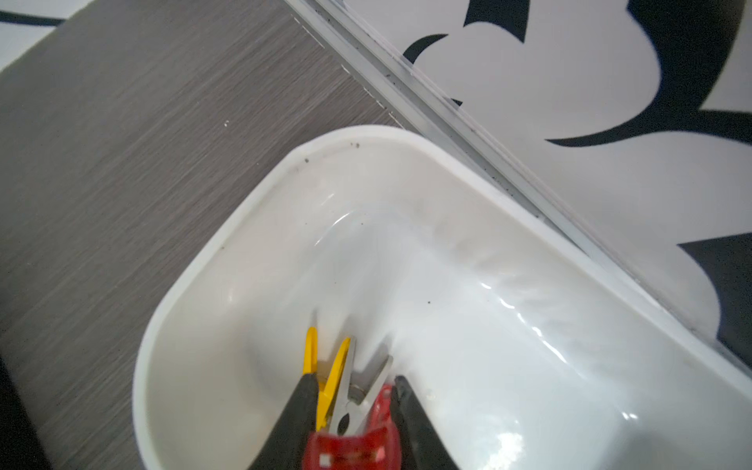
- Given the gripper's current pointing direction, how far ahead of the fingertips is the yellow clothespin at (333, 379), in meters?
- 0.031 m
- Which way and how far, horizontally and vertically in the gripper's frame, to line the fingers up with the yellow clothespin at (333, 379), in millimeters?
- left by 16 mm / down by 38 mm
